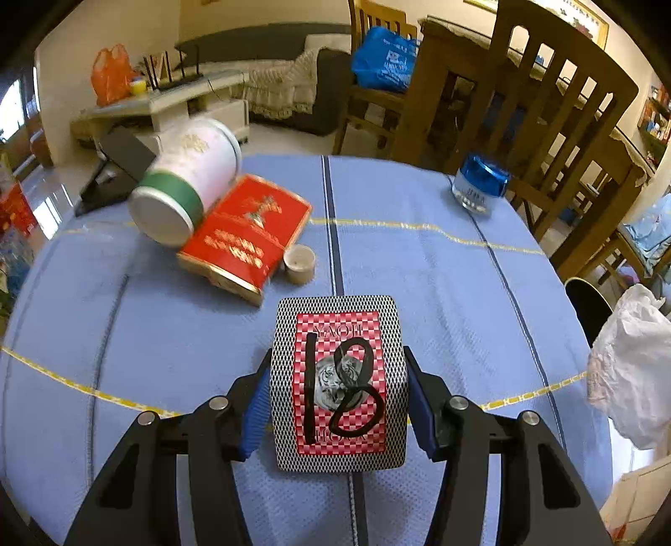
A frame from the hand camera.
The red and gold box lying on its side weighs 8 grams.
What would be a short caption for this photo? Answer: Gripper reaching for a playing card box
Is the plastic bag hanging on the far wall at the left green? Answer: No, it's orange.
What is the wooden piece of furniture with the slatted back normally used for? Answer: Sitting on
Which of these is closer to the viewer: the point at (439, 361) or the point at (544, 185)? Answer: The point at (439, 361)
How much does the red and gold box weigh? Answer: The red and gold box weighs 8 grams.
